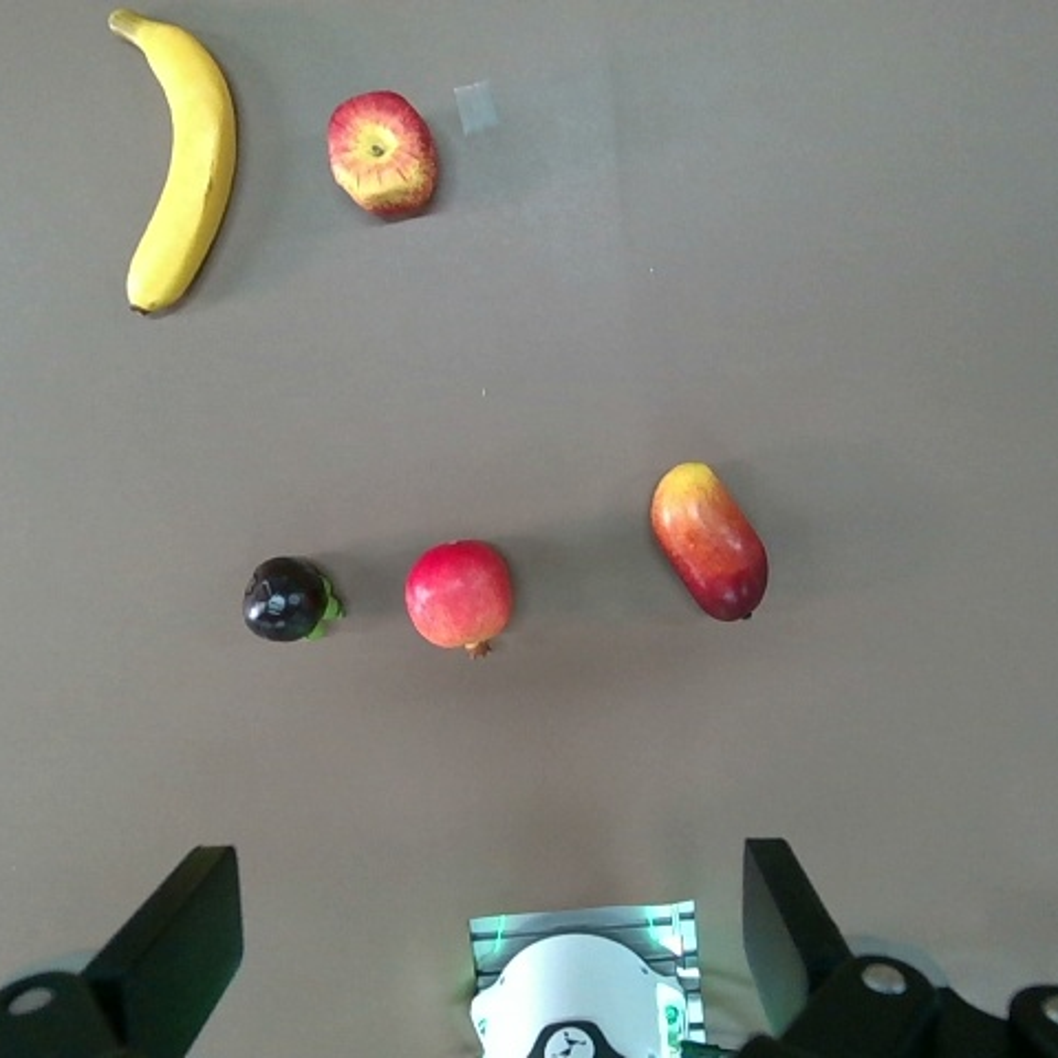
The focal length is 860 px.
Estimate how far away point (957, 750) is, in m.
0.689
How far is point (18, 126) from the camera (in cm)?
58.0
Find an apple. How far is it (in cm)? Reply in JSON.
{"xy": [380, 137], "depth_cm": 52.6}
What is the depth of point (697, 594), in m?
0.612
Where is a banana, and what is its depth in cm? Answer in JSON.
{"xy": [170, 254], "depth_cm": 57.2}
